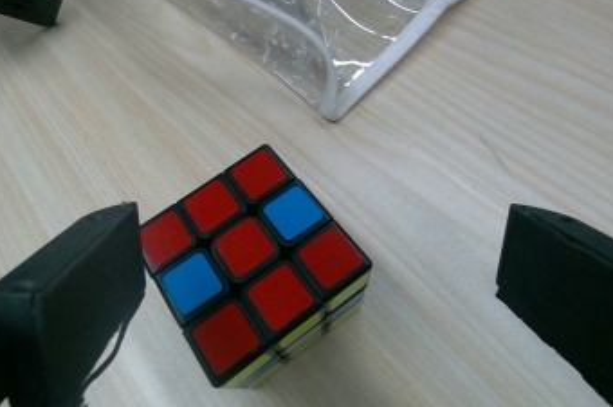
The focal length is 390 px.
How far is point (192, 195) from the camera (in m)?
0.131
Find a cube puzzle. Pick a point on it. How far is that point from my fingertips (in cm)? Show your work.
Where the fingertips would meet: at (315, 213), depth ~ 11.2 cm
Cube puzzle: at (260, 267), depth ~ 11.7 cm
Forward = object depth - fingertip depth = 11.7 - 11.2 = 0.5 cm
Right of the fingertips ~ -1.6 cm
Down from the fingertips ~ 1.6 cm
Straight-line distance = sqrt(forward**2 + right**2 + down**2) = sqrt(0.5**2 + (-1.6)**2 + 1.6**2) = 2.3 cm
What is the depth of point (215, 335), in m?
0.109
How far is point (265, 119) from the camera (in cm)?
21.4
